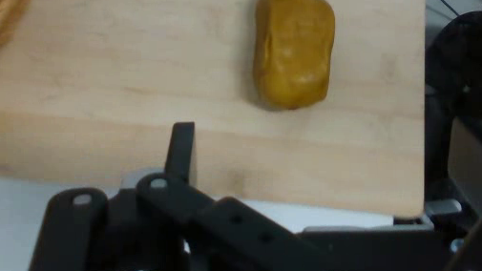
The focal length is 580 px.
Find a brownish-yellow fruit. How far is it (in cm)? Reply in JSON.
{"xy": [294, 18], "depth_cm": 38.3}
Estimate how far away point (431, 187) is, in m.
0.818
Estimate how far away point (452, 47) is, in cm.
90.2
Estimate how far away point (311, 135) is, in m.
0.403
